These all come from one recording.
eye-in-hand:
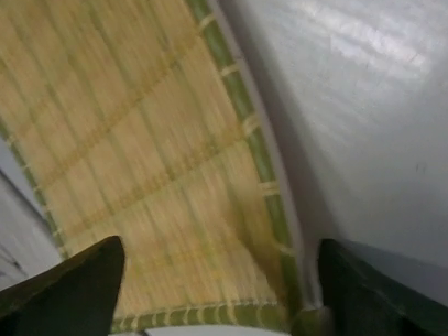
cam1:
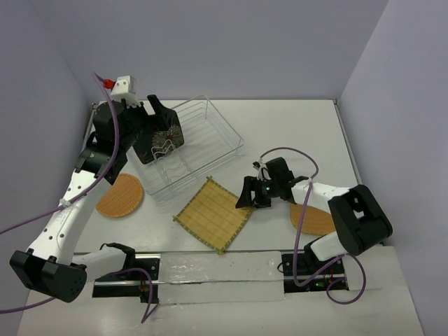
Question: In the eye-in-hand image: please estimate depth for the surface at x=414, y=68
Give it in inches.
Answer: Estimated at 4.2 inches.

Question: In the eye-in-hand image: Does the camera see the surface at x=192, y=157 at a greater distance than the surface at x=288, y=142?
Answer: yep

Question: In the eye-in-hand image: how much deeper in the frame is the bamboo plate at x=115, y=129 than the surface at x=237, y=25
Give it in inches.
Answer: Looks like 2.5 inches.

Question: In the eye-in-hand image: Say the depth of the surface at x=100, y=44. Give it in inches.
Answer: Roughly 7.4 inches from the viewpoint.

